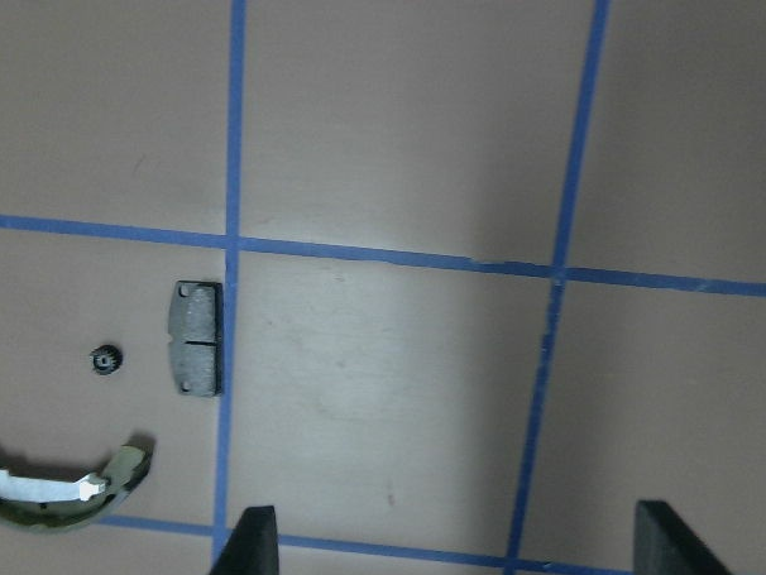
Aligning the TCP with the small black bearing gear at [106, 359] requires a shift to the left.
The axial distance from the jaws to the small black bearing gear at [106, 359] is 28 centimeters.
